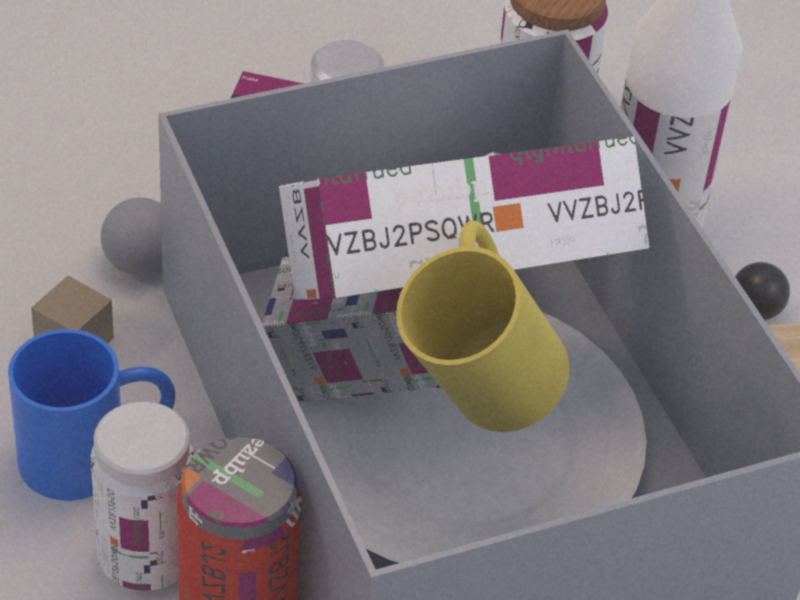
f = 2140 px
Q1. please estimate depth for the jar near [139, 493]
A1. 1.28 m.

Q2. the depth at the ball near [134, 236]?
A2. 1.51 m.

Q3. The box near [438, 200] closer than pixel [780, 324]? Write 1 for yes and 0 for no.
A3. 1

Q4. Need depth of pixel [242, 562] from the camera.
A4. 1.25 m.

